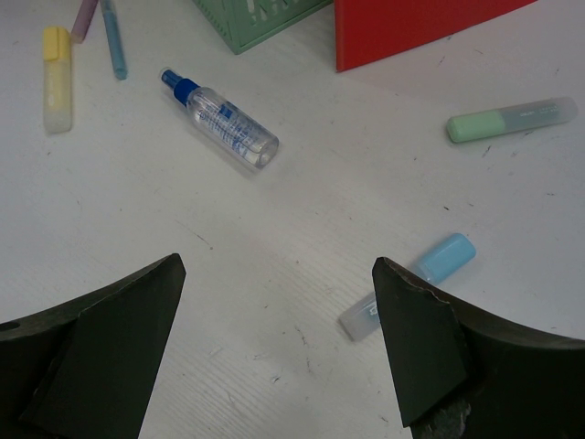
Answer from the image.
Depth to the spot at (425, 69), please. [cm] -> 34.6 centimeters
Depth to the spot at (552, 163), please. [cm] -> 31.3 centimeters
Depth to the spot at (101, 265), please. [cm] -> 29.8 centimeters
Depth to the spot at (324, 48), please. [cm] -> 35.8 centimeters
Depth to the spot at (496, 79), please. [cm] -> 34.1 centimeters
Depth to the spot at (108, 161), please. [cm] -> 32.7 centimeters
